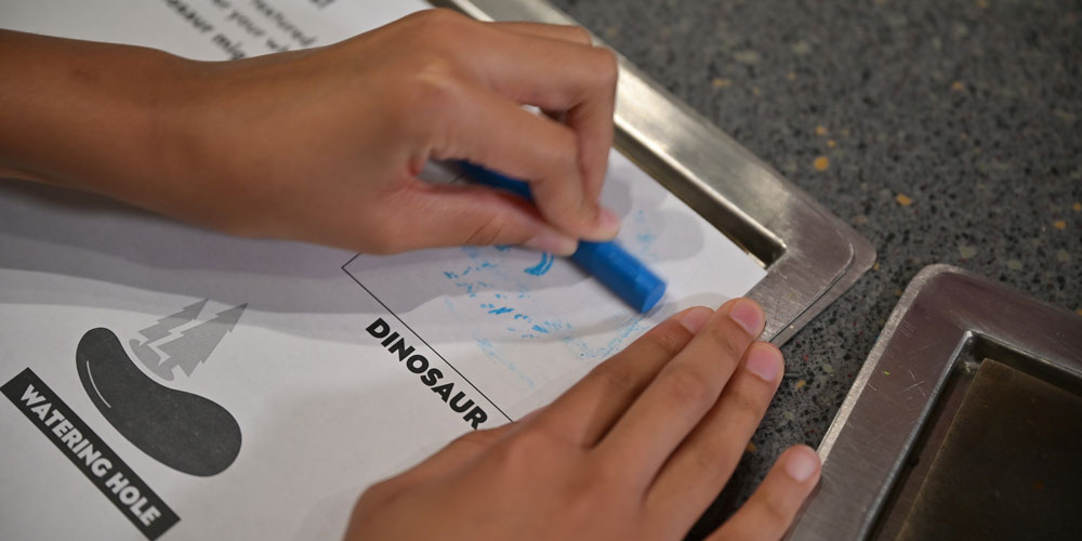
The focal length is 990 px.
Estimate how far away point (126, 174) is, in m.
0.266
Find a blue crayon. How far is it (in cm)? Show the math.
Location: (591, 252)
Opposite edges: (459, 161), (658, 300)
Size in pixels = sqrt((658 - 459)^2 + (300 - 161)^2) = 243 px
Actual size ≈ 7.0 cm
Distance = focal length * actual size / size in pixels = 990 * 7.0 / 243 = 28.5 cm
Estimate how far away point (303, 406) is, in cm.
26.8
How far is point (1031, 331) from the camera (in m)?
0.278
